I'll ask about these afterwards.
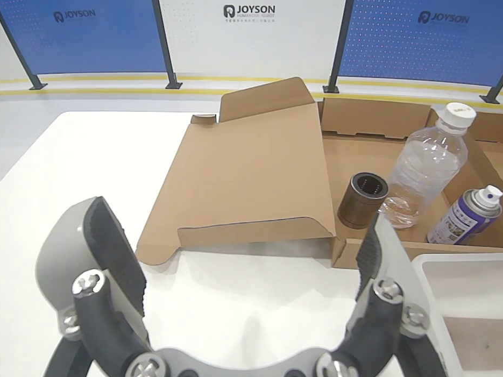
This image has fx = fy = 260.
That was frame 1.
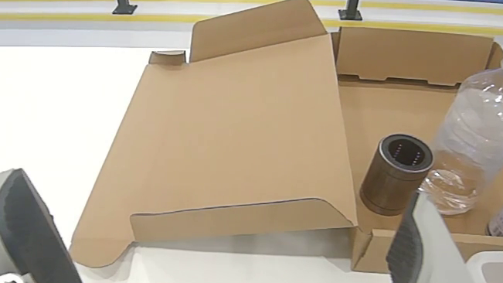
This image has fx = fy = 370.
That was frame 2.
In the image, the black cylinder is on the right.
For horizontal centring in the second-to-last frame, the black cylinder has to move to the left.
